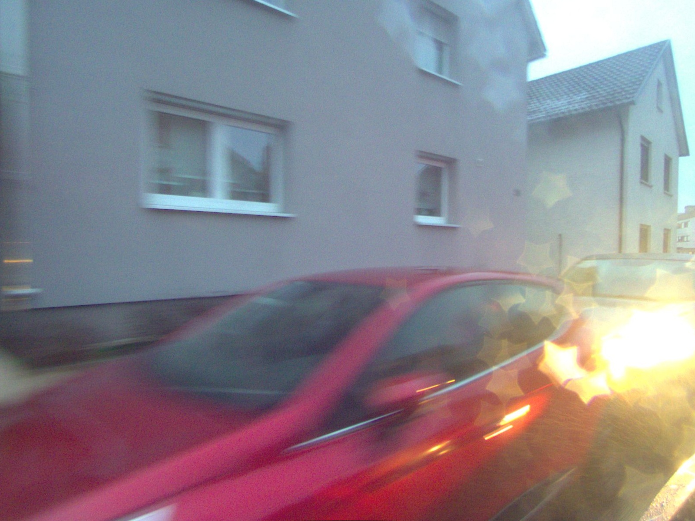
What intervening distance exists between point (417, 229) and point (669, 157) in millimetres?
15095

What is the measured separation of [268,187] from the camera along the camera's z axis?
642 cm

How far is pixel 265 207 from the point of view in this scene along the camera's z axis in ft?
20.3

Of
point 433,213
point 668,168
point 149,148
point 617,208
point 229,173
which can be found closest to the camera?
point 149,148

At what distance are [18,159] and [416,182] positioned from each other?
6411 mm

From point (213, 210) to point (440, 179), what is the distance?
206 inches

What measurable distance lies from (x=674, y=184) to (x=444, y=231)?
48.4 feet

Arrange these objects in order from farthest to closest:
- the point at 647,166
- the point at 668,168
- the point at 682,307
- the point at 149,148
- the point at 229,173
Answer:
1. the point at 668,168
2. the point at 647,166
3. the point at 229,173
4. the point at 149,148
5. the point at 682,307

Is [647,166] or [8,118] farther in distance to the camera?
[647,166]

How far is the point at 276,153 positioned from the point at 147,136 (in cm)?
182

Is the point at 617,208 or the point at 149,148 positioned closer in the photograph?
the point at 149,148

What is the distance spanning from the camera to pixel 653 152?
48.8ft

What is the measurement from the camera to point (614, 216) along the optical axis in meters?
13.1

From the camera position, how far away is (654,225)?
14932 millimetres

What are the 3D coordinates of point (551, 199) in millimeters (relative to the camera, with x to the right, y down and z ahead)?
(6903, -1989, 14615)

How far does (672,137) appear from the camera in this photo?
658 inches

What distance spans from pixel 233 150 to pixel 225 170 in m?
0.43

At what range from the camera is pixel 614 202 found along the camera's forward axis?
43.1ft

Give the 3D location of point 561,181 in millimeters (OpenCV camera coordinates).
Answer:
(7111, -2532, 14356)

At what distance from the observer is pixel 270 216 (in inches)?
235

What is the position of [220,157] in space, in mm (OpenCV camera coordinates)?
(-1708, -1322, 5746)

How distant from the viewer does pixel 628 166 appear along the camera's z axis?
12818mm

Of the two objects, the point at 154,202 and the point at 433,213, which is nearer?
the point at 154,202
